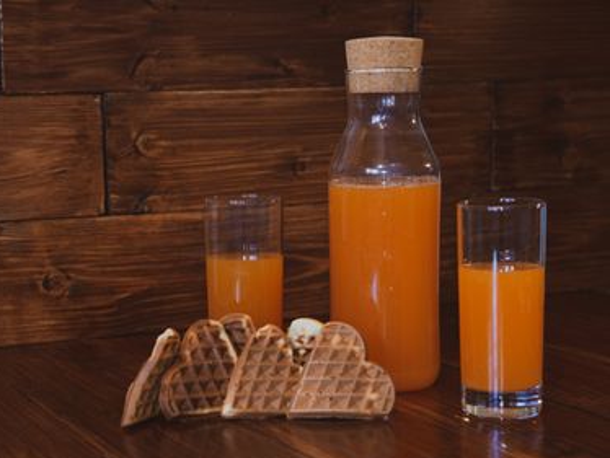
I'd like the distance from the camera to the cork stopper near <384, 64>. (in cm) 143.1 centimeters
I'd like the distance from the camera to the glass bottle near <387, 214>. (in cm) 144.8 centimeters
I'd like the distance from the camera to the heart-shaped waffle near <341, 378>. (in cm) 139.6 centimeters
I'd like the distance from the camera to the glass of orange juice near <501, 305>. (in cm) 138.0 centimeters
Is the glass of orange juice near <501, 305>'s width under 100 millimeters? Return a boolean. true
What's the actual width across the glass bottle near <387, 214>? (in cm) 8.6 centimeters
